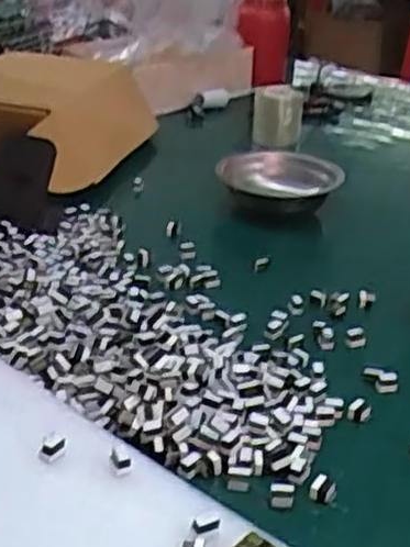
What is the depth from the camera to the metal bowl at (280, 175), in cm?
84.3
